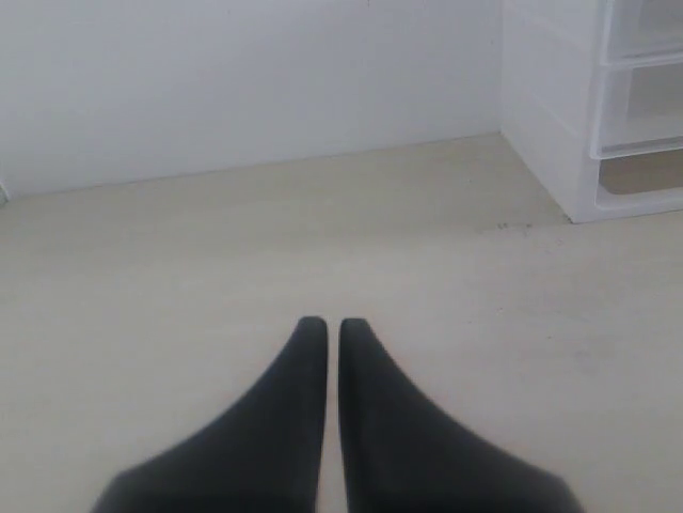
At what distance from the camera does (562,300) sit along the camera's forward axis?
1.254ft

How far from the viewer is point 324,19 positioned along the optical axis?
1.871 ft

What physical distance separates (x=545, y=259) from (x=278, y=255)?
0.24 m

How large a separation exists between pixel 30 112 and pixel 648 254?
65.7 centimetres

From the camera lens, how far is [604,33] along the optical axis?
389 millimetres

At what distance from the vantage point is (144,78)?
0.60 meters

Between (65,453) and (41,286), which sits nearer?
(65,453)

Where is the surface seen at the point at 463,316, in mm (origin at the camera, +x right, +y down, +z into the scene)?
(91, 61, 385)

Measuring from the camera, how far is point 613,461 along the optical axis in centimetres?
27.6

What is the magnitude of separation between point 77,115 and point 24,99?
59 mm

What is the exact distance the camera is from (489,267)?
429mm

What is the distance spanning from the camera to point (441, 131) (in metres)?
0.64

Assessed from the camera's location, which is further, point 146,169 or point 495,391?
point 146,169

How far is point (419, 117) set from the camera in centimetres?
63.1

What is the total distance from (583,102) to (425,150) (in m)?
0.24

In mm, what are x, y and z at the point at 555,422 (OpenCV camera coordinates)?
(123, 108, 301)

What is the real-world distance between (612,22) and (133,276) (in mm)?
461

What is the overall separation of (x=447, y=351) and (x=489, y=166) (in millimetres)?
278

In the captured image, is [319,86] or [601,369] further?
[319,86]

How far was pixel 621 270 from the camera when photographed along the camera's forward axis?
0.40 m

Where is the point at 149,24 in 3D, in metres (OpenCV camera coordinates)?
(-0.204, -0.224, 0.571)
